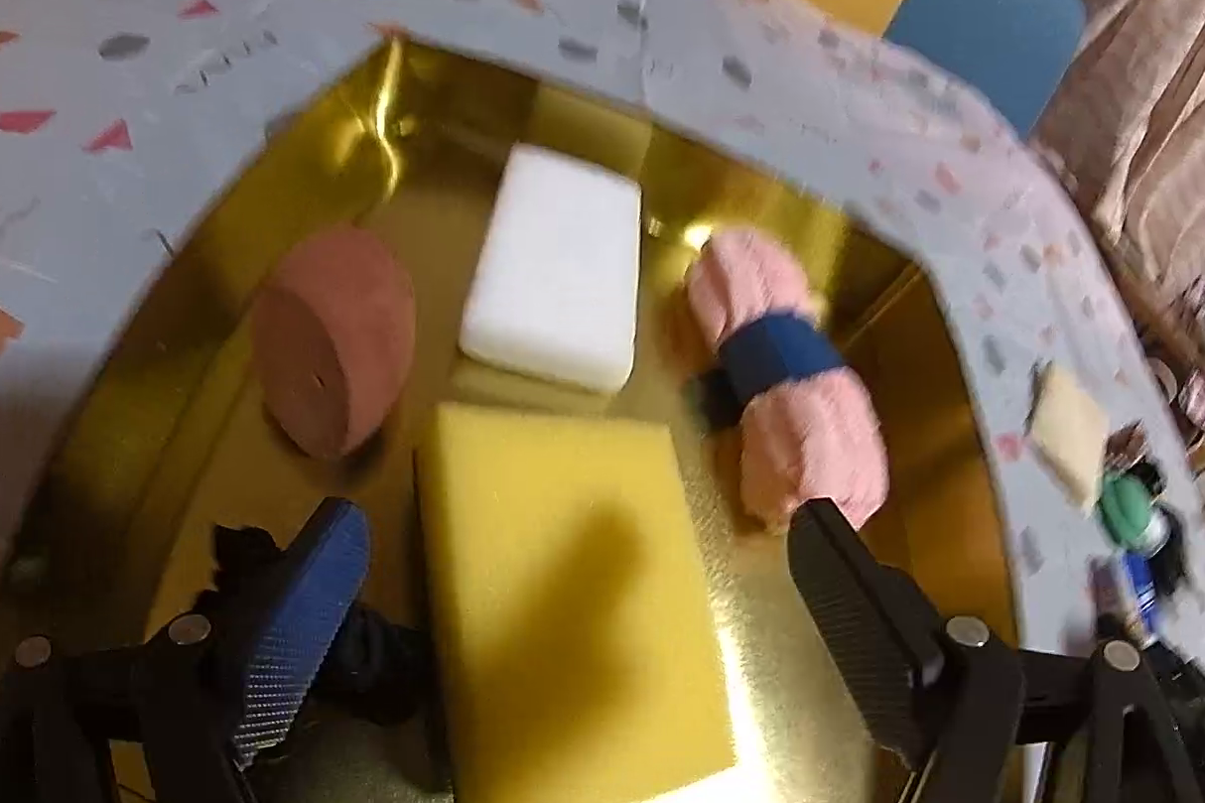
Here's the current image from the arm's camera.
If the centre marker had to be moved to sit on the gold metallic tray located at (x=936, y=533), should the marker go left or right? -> right
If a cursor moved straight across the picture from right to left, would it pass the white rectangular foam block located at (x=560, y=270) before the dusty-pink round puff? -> yes
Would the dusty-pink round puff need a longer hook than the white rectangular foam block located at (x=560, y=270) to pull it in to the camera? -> no
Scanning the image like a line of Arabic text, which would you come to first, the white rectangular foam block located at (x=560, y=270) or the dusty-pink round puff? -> the white rectangular foam block
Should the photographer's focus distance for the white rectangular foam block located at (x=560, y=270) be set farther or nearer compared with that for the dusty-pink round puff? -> farther
